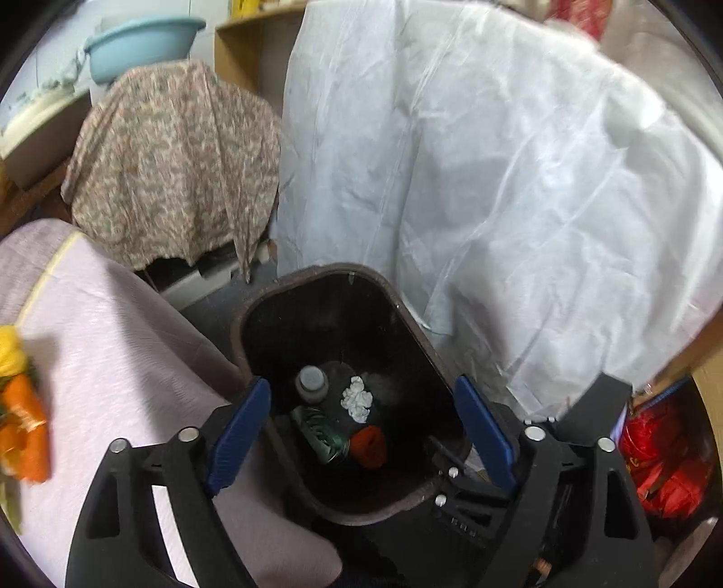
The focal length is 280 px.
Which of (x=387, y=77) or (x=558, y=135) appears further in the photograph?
(x=387, y=77)

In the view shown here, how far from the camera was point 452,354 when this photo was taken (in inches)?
17.06

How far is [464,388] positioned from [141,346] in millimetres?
175

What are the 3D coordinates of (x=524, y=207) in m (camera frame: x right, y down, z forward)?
(0.156, -0.092, 0.223)

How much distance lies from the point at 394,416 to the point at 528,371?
276 mm

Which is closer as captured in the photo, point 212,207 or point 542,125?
point 542,125

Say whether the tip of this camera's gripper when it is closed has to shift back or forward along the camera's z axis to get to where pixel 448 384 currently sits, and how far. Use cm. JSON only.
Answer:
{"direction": "forward", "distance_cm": 17.0}

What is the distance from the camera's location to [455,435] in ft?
0.953

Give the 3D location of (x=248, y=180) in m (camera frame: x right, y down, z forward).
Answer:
(-0.320, -0.345, 0.680)

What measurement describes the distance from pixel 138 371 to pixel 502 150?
335 mm

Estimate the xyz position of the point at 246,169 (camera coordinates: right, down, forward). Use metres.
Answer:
(-0.316, -0.367, 0.654)

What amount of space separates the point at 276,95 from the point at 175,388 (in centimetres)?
103.8

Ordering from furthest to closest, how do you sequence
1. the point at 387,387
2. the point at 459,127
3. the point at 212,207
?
the point at 212,207, the point at 387,387, the point at 459,127

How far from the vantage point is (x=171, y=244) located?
0.613 m

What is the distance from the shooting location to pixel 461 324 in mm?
370

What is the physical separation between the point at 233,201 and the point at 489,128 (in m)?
0.678

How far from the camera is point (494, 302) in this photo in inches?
11.09

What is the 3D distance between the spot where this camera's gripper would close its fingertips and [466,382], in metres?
0.051

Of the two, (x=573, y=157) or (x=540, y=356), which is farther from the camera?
(x=540, y=356)

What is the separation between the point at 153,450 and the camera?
0.063 m

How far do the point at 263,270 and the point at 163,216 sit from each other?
484 millimetres

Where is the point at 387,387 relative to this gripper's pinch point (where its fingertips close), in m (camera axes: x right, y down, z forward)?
(0.044, 0.111, 0.338)

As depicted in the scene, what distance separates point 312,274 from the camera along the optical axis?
1.194 feet

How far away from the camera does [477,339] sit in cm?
34.4

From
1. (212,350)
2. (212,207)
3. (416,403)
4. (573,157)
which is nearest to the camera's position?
(573,157)

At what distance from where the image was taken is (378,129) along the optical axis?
1.083 feet

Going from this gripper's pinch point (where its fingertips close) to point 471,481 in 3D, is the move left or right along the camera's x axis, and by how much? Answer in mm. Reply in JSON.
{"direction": "right", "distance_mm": 78}
